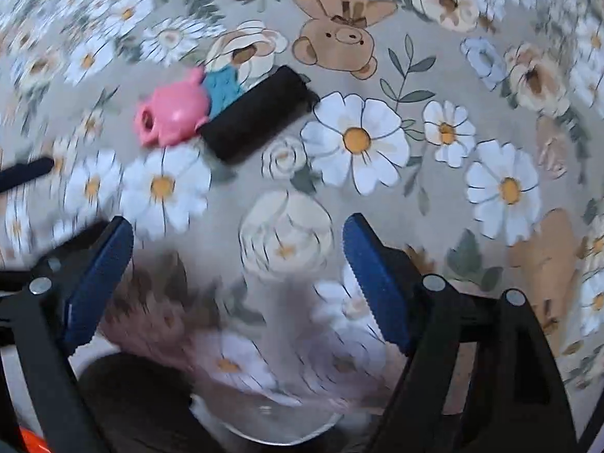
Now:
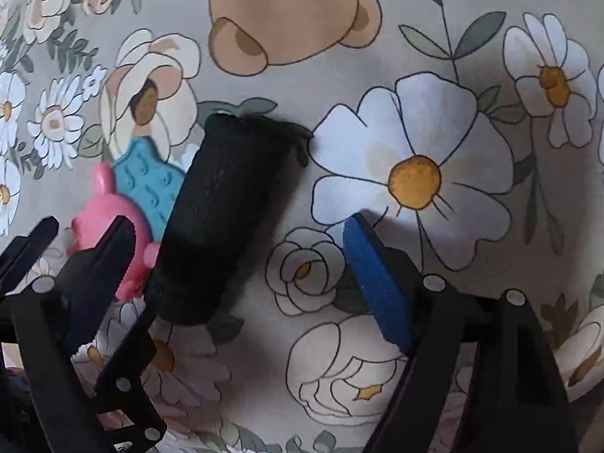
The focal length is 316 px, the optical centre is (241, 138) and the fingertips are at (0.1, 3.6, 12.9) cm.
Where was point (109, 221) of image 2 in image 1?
[186, 98]
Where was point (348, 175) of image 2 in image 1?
[326, 124]
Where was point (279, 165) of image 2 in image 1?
[294, 105]
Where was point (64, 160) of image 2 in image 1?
[164, 60]
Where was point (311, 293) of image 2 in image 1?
[281, 169]
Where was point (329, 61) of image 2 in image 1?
[342, 75]
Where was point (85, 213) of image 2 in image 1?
[167, 90]
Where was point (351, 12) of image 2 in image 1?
[363, 64]
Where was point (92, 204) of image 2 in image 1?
[177, 86]
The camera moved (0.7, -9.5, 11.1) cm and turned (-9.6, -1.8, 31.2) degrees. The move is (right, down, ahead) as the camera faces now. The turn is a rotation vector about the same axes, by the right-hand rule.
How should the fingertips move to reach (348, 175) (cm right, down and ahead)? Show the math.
Match in image 1: (326, 124)
Lens distortion: small
Corrected for the turn = (326, 124) rotated by (9.6, 1.8, -31.2) degrees = (304, 25)
Shift in y = 25 - 175 = -150 px
Pixels from centre = 25 - 138 = -113 px
Depth = (focal length * move down - pixels from centre * move ahead) / shift = (316 * (-9.5) - (-113) * 11.1) / (-150) = (-3002 - (-1254.3)) / (-150) = -1747.7 / (-150) = 11.7 cm
Right of the camera ~ 4.2 cm
Down from the camera ~ 1.4 cm
From the fingertips = (right, down, depth) - fingertips = (4.2, 1.4, 11.7) - (0.1, 3.6, 12.9) = (4.1, -2.2, -1.2) cm
Between the fingers? no
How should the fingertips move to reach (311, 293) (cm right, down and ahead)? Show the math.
Match in image 1: (281, 169)
Lens distortion: too large to triangulate
Depth ~ 11.1 cm
Right of the camera ~ 2.8 cm
Down from the camera ~ 6.1 cm
From the fingertips = (right, down, depth) - fingertips = (2.8, 6.1, 11.1) - (0.1, 3.6, 12.9) = (2.7, 2.5, -1.8) cm
Between the fingers? no
